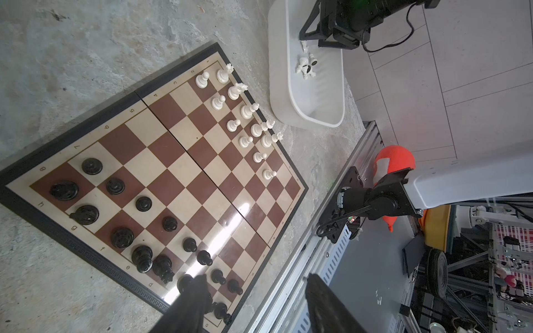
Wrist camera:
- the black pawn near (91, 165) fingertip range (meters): 0.200
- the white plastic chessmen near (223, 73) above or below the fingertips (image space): above
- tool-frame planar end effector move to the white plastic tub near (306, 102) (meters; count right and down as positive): (+0.116, -0.042)
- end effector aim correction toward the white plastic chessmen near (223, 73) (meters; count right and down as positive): (-0.046, -0.093)
